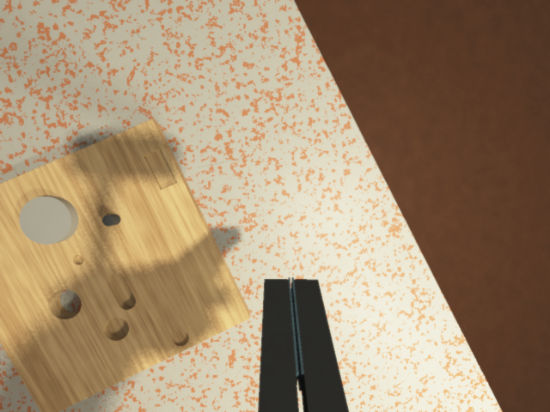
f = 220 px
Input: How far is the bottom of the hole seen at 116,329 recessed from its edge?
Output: 0.7 cm.
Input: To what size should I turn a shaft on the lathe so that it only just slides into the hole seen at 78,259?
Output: 1.0 cm.
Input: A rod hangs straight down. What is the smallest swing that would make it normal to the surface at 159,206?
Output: 0°.
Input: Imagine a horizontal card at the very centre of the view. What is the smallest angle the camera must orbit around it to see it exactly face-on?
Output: 5°.
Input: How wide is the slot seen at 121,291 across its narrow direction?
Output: 1.6 cm.
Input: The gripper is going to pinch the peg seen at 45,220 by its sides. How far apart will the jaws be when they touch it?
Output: 4.4 cm.
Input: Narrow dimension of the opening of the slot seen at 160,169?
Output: 1.7 cm.
